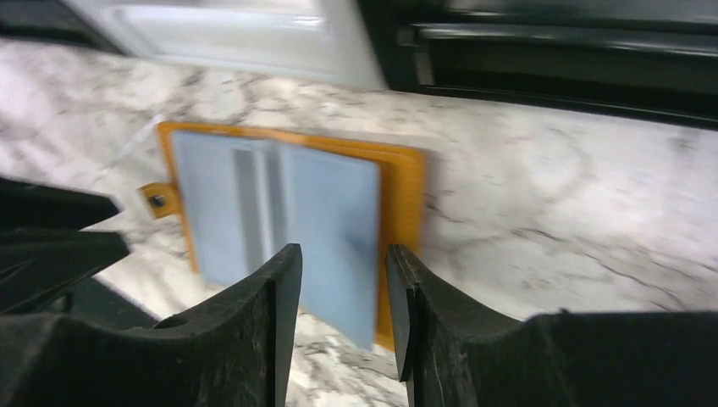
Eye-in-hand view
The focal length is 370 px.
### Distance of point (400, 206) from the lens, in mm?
Around 164 mm

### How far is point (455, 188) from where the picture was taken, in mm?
Around 156 mm

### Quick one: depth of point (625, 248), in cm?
Around 13.6 cm

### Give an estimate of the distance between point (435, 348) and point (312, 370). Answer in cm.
Around 19.8 cm

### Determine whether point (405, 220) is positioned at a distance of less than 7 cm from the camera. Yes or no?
No

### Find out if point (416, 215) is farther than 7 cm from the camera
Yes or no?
Yes

